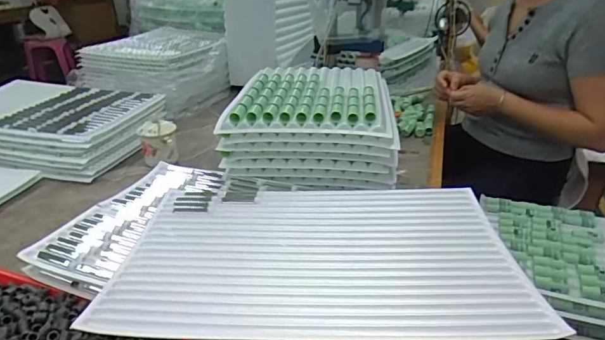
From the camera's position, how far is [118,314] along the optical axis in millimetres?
457

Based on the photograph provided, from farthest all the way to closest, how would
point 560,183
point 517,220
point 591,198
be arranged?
point 591,198 > point 560,183 > point 517,220

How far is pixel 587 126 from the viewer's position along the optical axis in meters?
0.971

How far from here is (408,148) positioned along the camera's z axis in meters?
1.086

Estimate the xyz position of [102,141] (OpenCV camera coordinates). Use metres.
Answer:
(-0.448, -0.065, 0.973)

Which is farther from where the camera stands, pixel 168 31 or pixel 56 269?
pixel 168 31

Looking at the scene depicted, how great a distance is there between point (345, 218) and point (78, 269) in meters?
0.365

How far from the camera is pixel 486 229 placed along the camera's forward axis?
61.2 centimetres

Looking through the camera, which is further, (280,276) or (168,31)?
(168,31)

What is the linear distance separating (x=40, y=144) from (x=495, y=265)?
0.931m

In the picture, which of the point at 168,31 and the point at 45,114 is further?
the point at 168,31

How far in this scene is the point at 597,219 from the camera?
3.150 feet

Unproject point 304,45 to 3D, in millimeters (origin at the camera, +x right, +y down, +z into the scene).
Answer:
(6, -415, 1444)

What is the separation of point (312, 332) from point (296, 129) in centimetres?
38.2

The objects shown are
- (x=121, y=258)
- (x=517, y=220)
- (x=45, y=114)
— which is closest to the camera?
(x=121, y=258)

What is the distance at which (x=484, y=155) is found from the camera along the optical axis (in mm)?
1150

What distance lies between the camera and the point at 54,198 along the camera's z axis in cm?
88.9

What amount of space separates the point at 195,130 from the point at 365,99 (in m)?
0.559

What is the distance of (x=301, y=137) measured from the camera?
2.419 feet

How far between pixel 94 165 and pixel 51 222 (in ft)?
0.597

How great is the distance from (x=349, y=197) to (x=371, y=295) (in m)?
0.235

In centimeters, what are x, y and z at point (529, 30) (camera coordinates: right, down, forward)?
(54.4, -33.5, 102.1)

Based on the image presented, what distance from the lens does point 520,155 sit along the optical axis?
1.114 meters
